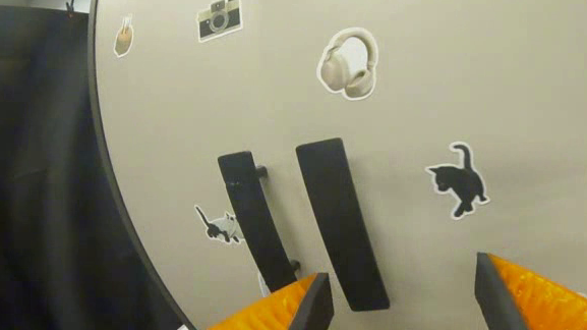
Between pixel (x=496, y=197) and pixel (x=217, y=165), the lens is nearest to pixel (x=496, y=197).
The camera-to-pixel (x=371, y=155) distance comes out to 9 in.
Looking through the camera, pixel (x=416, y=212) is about 9 in away.
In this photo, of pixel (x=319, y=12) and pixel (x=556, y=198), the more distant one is pixel (x=319, y=12).
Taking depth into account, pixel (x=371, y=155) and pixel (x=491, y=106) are 4 in apart.
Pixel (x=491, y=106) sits 8 in from the camera.
